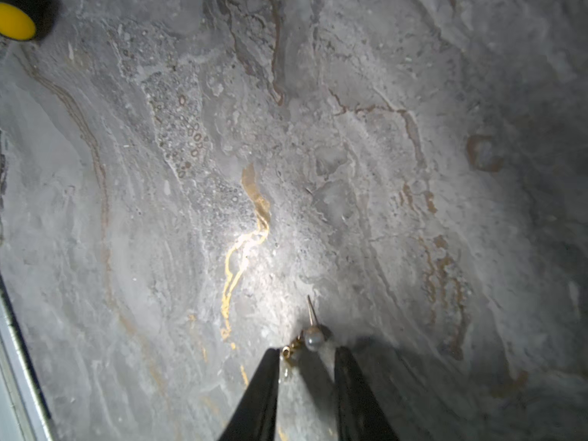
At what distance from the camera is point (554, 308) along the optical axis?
7.9 cm

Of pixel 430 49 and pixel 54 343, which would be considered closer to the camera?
pixel 430 49

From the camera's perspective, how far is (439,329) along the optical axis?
9.0cm

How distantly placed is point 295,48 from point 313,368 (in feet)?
0.416

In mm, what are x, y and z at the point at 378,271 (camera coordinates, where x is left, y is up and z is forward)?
(-33, -18, 97)

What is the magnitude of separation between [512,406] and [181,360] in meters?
0.133

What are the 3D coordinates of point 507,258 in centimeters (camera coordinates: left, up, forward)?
(-7.4, -1.2, 8.4)

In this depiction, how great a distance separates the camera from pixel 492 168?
86 millimetres

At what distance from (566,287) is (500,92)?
65 mm

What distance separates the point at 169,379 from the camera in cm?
12.6

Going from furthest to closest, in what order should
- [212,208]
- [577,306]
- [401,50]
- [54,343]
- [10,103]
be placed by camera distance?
[10,103], [54,343], [212,208], [401,50], [577,306]

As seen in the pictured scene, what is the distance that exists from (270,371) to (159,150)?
111mm

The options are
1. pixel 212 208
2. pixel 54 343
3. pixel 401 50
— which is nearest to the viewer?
pixel 401 50

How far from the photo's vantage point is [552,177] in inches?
3.17

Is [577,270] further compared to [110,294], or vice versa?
[110,294]

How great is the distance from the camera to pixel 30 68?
16.8 centimetres

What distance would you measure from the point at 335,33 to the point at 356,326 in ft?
0.369

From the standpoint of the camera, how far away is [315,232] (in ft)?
0.348

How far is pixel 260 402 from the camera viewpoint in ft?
0.231

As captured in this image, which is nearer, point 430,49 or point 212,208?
point 430,49

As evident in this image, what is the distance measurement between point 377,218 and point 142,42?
0.486ft

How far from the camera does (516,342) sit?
82mm

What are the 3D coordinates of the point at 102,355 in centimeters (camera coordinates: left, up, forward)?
(9.9, -6.6, 14.0)
